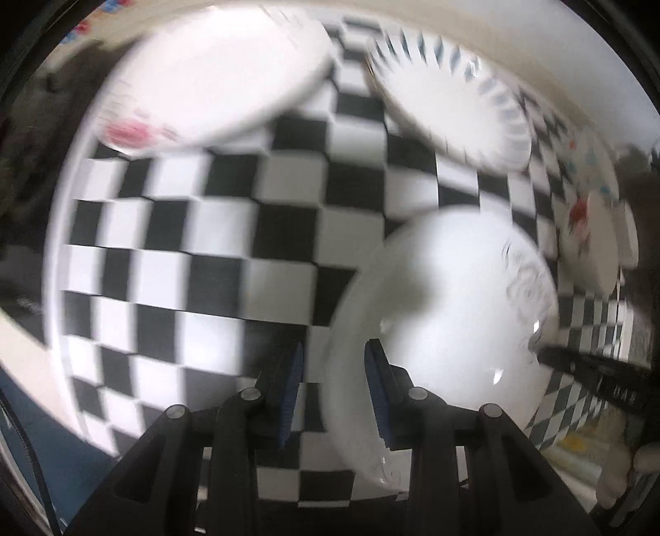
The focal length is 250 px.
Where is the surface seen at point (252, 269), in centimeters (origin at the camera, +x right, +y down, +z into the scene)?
(-5.3, -0.7, 16.4)

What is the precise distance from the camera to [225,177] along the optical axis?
6.44 inches

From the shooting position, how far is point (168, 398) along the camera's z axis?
14.8 cm

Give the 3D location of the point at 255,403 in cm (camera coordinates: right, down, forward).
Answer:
(-2.4, 3.9, 7.1)

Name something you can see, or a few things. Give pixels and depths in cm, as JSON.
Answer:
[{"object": "grey-flowered plate", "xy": [445, 330], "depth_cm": 15.3}]

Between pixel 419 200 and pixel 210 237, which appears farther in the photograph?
pixel 419 200

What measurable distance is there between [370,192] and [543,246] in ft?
0.675

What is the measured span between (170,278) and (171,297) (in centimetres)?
1.3

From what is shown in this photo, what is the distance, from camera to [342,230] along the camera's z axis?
17.4 cm

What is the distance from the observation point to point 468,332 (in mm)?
157

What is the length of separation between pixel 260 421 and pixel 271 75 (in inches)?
9.87

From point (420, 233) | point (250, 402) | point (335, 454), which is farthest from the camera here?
point (335, 454)

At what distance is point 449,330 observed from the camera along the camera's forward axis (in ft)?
0.504

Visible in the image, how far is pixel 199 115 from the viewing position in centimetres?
15.8

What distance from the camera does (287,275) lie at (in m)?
0.167

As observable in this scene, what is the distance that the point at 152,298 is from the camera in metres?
0.151

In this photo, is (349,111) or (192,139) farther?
(349,111)

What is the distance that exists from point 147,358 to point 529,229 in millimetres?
368
